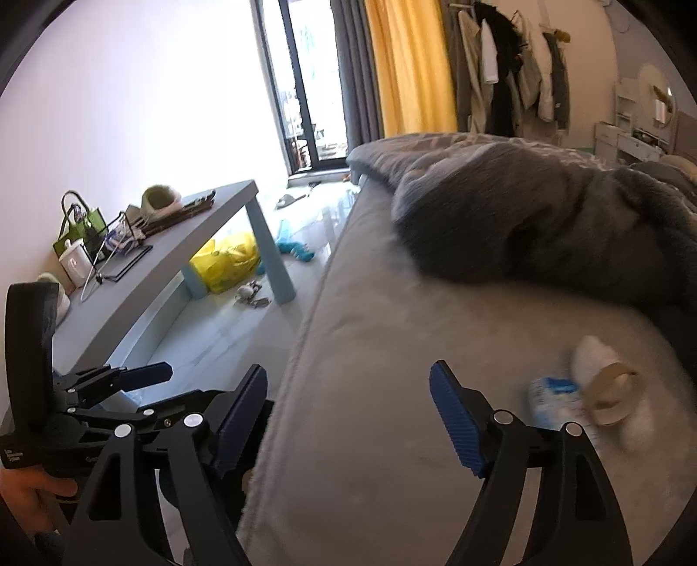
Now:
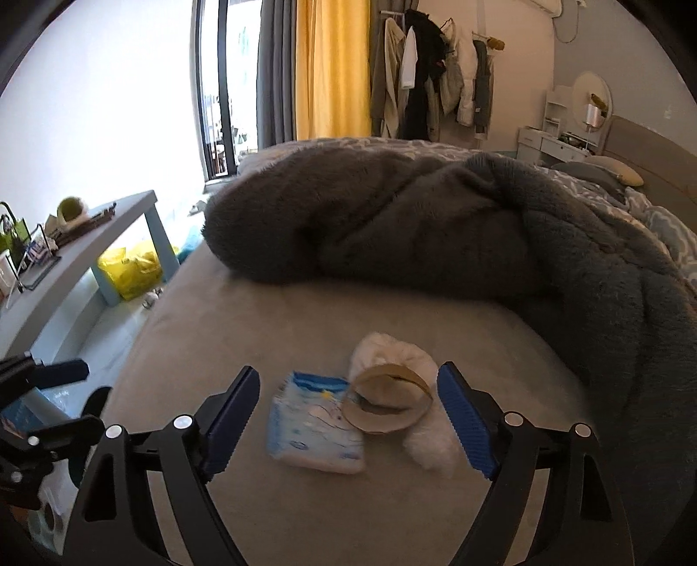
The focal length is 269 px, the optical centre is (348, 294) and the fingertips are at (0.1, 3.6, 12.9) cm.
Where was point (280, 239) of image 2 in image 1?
[500, 240]
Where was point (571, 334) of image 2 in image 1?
[691, 338]
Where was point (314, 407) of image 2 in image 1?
[562, 408]
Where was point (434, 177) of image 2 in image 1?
[603, 189]
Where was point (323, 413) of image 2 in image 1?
[568, 413]
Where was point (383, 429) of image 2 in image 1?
[610, 421]
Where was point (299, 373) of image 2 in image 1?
[545, 378]
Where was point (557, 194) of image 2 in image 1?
[685, 215]
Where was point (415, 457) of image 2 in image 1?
[626, 443]
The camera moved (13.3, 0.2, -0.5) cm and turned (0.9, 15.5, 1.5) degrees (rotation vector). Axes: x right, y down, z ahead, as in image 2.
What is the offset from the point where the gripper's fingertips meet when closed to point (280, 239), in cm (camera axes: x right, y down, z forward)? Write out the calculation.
In image 1: (500, 240)
Lens distortion: too large to triangulate
Estimated depth ≈ 23.4 cm
Right of the camera ≈ -6.1 cm
Down from the camera ≈ -5.0 cm
Offset = (right, down, depth) − fingertips = (-6.1, -5.0, 23.4) − (0.1, 3.6, 12.9) = (-6.2, -8.6, 10.5) cm
Between the fingers? no
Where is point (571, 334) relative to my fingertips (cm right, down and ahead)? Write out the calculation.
In image 1: (691, 338)
Lens distortion: too large to triangulate
Estimated depth ≈ 19.4 cm
Right of the camera ≈ 21.9 cm
Down from the camera ≈ 3.9 cm
Offset = (right, down, depth) − fingertips = (21.9, 3.9, 19.4) − (0.1, 3.6, 12.9) = (21.8, 0.3, 6.5) cm
Between the fingers? no
